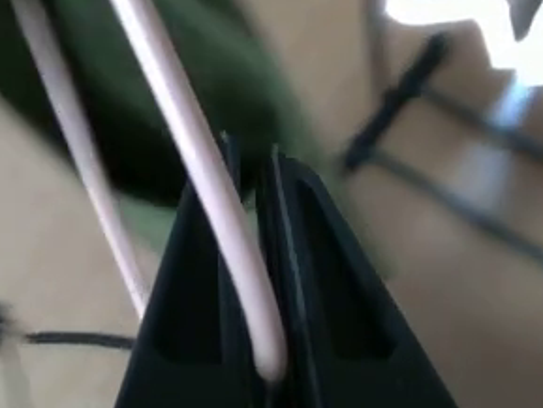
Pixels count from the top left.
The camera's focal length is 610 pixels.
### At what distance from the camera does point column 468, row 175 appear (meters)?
around 1.102 m

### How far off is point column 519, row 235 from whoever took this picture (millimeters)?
around 1047 mm

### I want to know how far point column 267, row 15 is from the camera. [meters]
around 1.324 m

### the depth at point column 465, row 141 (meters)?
around 1.122 m

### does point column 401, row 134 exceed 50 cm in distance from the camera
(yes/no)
yes

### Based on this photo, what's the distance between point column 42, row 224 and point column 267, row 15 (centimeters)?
around 65.9 cm

